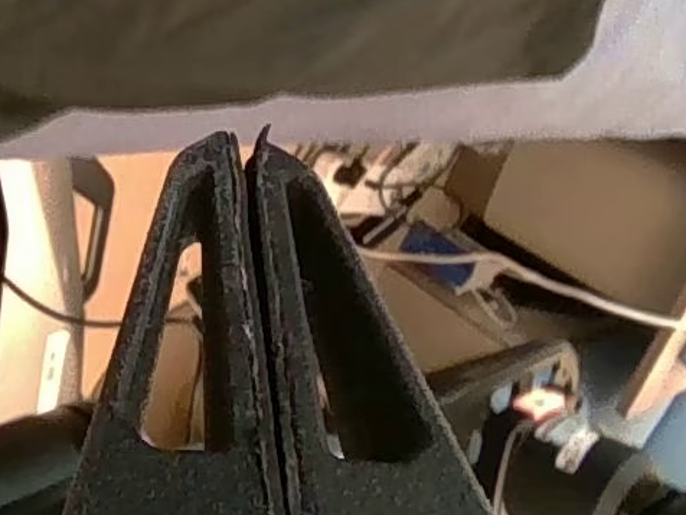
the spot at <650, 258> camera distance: 1.55 meters
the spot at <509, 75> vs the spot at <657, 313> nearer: the spot at <509, 75>
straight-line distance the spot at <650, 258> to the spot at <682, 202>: 0.10 meters
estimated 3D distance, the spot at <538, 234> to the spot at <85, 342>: 0.94 meters
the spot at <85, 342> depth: 0.96 meters
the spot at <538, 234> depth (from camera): 1.69 meters
